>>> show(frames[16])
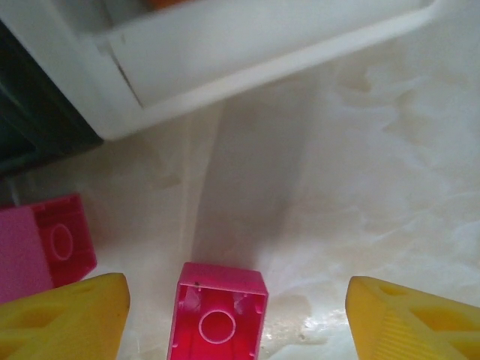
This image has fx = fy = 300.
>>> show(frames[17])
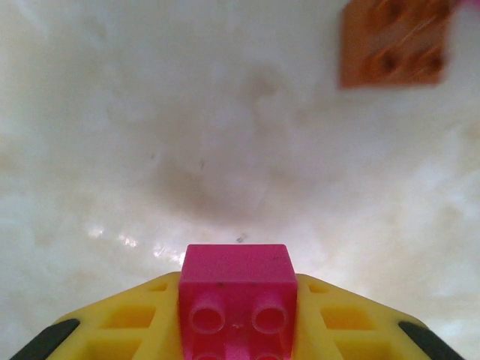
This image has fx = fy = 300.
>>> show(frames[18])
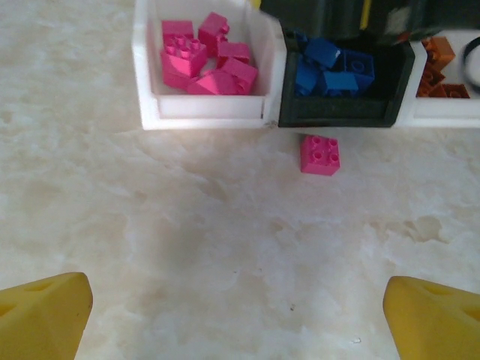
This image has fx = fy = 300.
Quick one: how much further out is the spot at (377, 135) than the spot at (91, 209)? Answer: 3 inches.
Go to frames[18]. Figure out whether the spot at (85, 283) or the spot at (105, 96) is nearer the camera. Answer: The spot at (85, 283).
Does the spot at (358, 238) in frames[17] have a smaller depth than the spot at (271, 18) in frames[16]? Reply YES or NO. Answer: NO.
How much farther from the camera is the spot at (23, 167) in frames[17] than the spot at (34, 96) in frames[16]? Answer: 2 inches.
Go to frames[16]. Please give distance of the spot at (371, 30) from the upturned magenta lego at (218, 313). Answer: 4 inches.
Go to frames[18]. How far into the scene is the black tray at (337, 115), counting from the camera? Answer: 11 inches.
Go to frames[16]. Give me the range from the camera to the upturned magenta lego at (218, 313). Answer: 4 inches.
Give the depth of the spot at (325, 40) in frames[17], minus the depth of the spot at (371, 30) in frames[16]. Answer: 1 inch.
